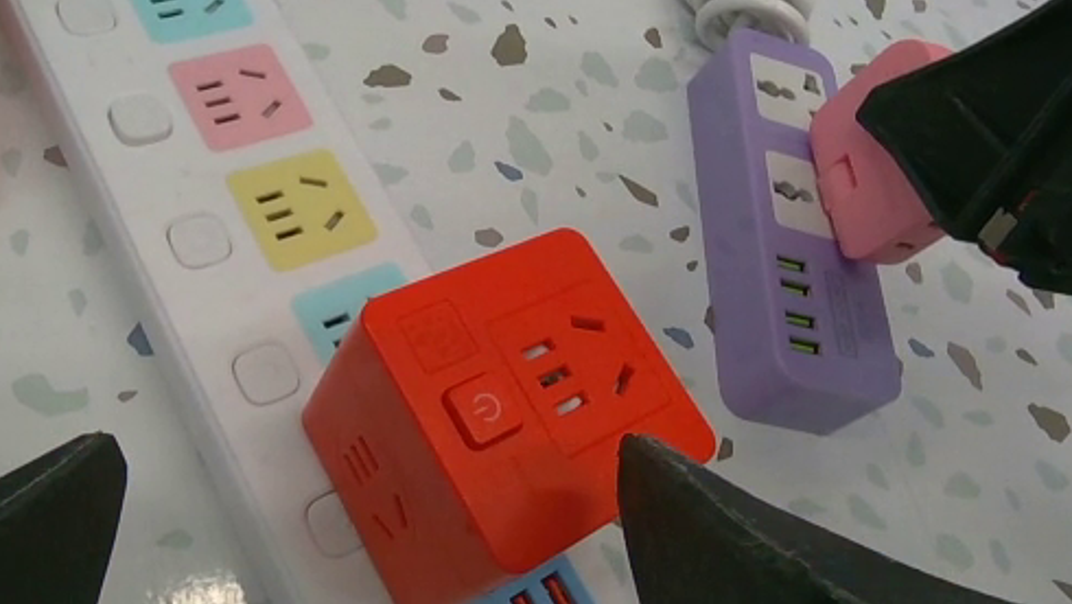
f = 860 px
Question: A vertical partition drawn in the image halfway between the red cube adapter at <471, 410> and the long white power strip at <237, 198> splits the picture in two. Which part holds the long white power strip at <237, 198>: right or left?
Answer: Left

Question: Would rotating the camera to the right push the long white power strip at <237, 198> further from the centre of view?
Answer: Yes

Question: Which way does the purple power strip at <806, 359> slide in the picture if it's pulled away from the red cube adapter, left or right?
Answer: Right

Question: Cropping away the lower part of the picture bit by bit, which of the long white power strip at <237, 198> or the purple power strip at <806, 359> is the last to remain?
Answer: The long white power strip

